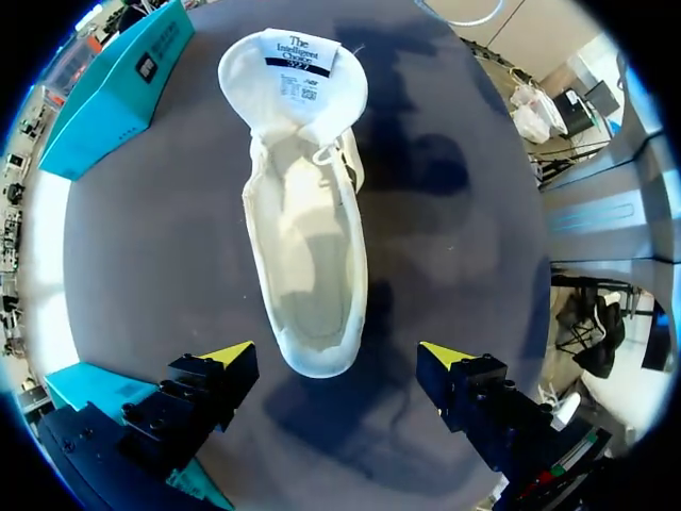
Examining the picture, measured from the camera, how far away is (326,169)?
215 millimetres

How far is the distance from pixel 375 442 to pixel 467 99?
1.777ft

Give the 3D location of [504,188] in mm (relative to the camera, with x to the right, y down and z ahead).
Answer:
(244, -105, 251)

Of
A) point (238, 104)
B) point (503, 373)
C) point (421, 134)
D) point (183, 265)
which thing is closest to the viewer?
point (503, 373)

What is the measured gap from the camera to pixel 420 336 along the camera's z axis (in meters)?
0.24

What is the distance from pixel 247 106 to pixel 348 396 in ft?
0.94

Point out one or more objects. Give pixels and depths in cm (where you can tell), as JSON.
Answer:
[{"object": "shoe tongue", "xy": [294, 96], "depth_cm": 10.9}, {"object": "white shoe", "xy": [309, 266], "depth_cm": 21.4}, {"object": "white label", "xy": [302, 51]}]

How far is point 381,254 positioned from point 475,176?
0.579ft

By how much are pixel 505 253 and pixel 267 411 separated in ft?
1.23

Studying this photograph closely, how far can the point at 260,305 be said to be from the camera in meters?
0.23

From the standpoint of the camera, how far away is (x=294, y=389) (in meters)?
0.23

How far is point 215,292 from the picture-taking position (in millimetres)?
225

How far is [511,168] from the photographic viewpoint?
25.4cm

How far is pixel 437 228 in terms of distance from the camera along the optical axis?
0.24 meters

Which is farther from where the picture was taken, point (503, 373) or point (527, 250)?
point (527, 250)

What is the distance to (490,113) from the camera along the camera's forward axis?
25.6 cm

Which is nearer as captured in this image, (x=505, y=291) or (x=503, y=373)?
(x=503, y=373)

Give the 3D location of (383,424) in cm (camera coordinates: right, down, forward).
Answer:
(5.9, 21.3, 23.3)
